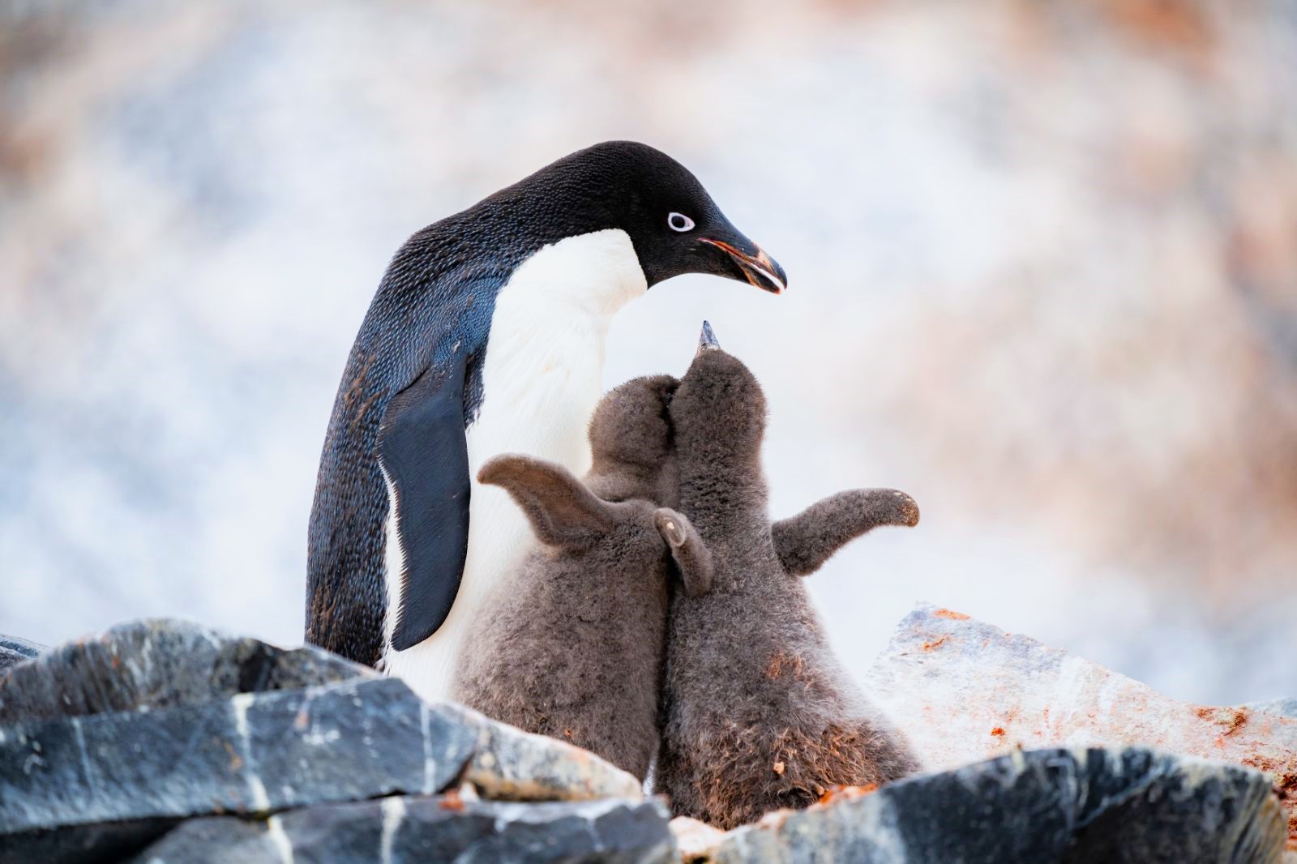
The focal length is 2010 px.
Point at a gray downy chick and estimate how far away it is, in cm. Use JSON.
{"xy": [758, 624], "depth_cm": 147.1}
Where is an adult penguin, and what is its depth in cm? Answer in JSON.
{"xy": [485, 391], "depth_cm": 180.1}
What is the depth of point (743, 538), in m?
1.521
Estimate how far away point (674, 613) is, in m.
1.504
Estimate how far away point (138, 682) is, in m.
1.194
